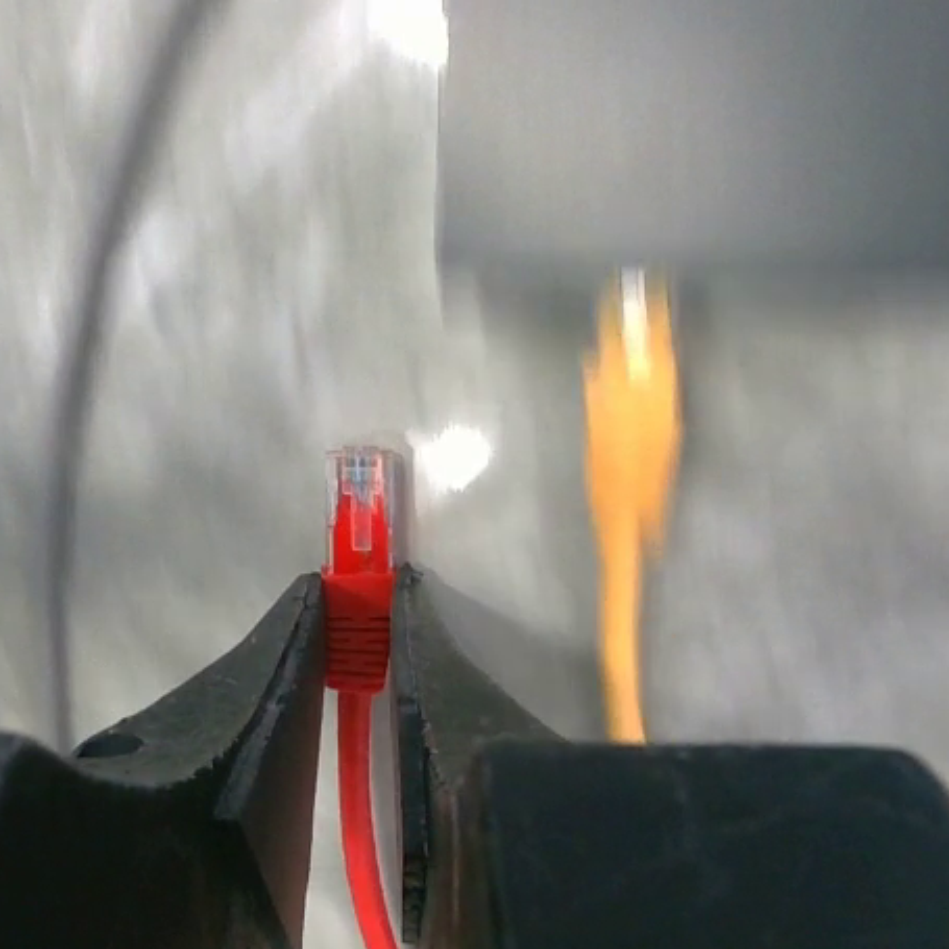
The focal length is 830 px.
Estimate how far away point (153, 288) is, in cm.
15.7
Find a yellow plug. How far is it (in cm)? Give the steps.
Pixel: (633, 416)
Edges: (591, 506), (668, 505)
Size in the image = √((668 − 591)² + (506 − 505)²) = 77 px
Actual size ≈ 1.1 cm
Distance from the camera = focal length × actual size ÷ size in the image = 830 × 1.1 ÷ 77 = 11.9 cm
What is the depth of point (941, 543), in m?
0.12
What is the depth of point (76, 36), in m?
0.15
